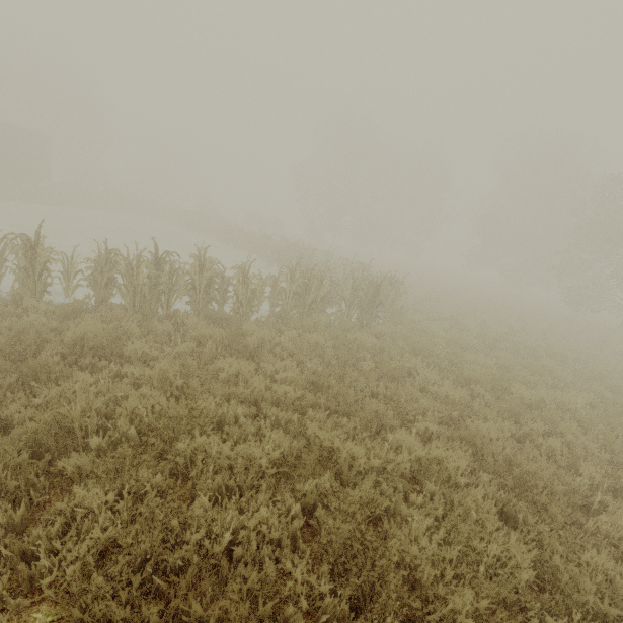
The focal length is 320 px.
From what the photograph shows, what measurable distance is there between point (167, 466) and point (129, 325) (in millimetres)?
3387

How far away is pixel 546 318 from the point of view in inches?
796

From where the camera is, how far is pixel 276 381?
649cm

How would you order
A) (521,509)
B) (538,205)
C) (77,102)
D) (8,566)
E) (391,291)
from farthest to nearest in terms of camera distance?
1. (77,102)
2. (538,205)
3. (391,291)
4. (521,509)
5. (8,566)

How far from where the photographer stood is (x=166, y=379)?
4.97 m

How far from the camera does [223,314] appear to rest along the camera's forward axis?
8481mm

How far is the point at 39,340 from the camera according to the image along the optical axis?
16.4 ft

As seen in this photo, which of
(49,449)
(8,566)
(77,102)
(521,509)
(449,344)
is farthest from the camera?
(77,102)

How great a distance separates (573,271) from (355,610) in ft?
88.7

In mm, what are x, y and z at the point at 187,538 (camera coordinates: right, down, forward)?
(-984, 1806, 2573)

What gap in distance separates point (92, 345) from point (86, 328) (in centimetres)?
49

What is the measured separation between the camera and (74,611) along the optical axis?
2014 millimetres

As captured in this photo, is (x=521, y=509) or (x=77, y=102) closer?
(x=521, y=509)

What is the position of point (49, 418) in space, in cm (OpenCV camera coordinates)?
(-277, 113, 340)

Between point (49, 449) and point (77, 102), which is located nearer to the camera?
point (49, 449)

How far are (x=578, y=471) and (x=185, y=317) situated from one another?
8270 millimetres

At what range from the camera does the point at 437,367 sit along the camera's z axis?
8.35m

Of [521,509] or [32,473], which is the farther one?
[521,509]
